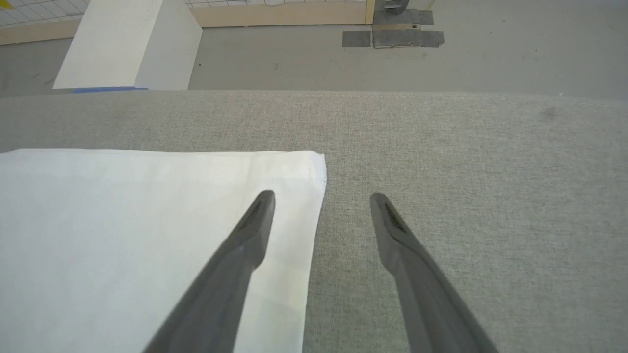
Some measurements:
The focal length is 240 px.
I'd like the distance from the camera to the surface at column 305, row 82. (Unit: m)
0.594 m
How far away from the viewer does the surface at column 143, row 80 sit? (Unit: m)
0.496 m
From where this photo was taken, how far away is the surface at column 115, row 329? (Unit: m)
0.129 m
In three-dimensional space, how far apart are the surface at column 397, row 257 and the surface at column 143, row 80? (Unit: m)
0.612 m
please estimate depth for the surface at column 116, row 141
(Unit: m)
0.180 m
What's the distance to the surface at column 492, row 42 from the camera position? (Unit: m)
0.566 m
depth of the surface at column 397, row 257
(Unit: m)
0.078 m
